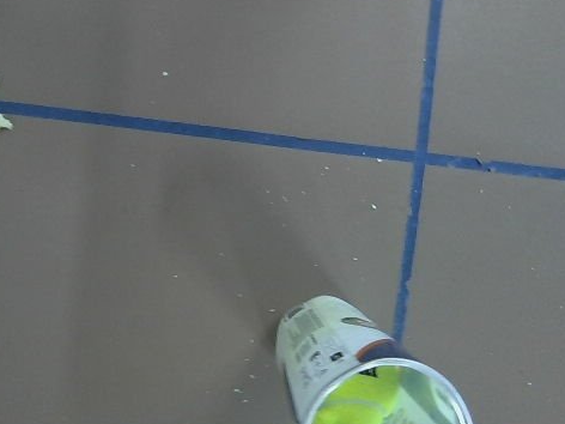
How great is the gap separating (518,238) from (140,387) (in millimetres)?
335

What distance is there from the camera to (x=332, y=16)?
1.499ft

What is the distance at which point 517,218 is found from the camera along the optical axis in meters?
0.472

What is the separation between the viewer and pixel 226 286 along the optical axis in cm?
45.3

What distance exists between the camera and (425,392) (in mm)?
296

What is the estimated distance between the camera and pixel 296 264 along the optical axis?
45.7 centimetres

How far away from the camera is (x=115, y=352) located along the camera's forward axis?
17.57 inches

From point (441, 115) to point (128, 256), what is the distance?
0.281 m

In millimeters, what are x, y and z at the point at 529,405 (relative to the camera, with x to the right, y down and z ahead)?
(206, 162, 475)

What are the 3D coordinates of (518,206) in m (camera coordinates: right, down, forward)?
(0.196, -0.004, 0.472)

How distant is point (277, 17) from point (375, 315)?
0.257 metres

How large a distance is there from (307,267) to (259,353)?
81 millimetres

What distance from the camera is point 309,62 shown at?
456 mm

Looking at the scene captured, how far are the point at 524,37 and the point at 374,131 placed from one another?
14.8cm

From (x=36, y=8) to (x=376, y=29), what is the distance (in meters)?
0.275

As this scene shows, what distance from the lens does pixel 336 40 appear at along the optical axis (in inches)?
18.01

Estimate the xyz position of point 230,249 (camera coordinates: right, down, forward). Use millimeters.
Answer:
(-43, 31, 453)

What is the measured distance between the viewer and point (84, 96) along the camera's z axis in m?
0.441
